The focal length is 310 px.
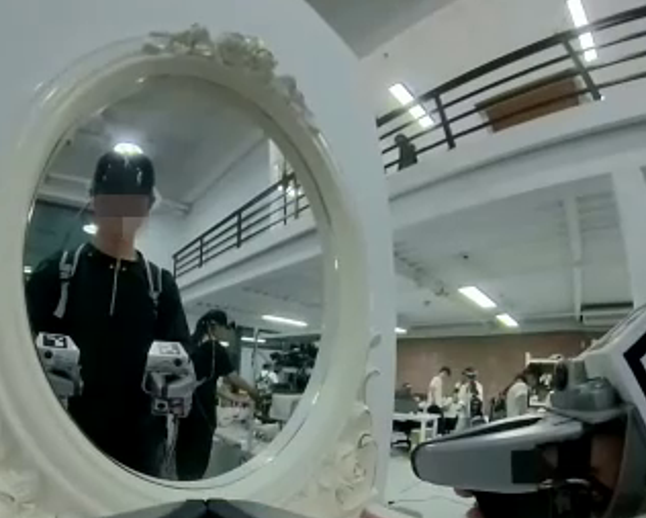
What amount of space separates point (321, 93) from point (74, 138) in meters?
0.52

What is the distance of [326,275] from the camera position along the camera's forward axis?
563 millimetres

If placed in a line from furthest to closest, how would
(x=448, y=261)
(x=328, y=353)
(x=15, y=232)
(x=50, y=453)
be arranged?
(x=448, y=261) > (x=328, y=353) > (x=15, y=232) > (x=50, y=453)

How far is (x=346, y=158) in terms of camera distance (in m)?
0.67

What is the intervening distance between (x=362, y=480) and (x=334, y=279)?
352mm

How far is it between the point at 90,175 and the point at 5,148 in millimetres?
101

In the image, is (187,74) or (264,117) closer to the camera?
(187,74)

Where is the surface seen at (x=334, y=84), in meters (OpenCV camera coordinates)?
(0.045, -0.408, 0.754)

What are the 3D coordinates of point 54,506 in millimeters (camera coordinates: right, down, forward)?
(-224, 212, 140)

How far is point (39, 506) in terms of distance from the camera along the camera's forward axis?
131mm

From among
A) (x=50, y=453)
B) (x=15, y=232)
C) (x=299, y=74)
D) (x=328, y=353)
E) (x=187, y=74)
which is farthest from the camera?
(x=299, y=74)

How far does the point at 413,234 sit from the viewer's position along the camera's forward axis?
3.42m

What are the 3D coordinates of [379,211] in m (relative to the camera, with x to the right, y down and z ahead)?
(0.127, -0.106, 0.756)

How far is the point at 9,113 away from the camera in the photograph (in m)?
0.21

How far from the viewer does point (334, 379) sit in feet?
1.59

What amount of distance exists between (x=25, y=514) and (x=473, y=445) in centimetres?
36.1

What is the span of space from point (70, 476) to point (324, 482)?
36.8 centimetres

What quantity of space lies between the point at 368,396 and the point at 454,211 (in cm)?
269.4

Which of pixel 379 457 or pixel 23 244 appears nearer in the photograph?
pixel 23 244

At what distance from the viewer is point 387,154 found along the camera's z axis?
13.274 feet

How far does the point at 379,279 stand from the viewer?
66.4 cm

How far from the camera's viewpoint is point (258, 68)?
0.48m

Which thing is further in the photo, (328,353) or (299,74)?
(299,74)
